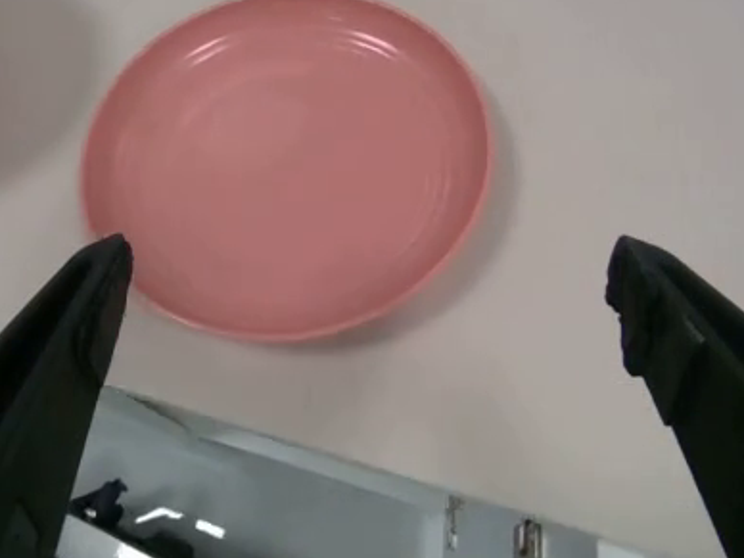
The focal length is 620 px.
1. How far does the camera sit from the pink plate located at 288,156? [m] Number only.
0.286
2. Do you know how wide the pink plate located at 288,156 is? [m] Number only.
0.171
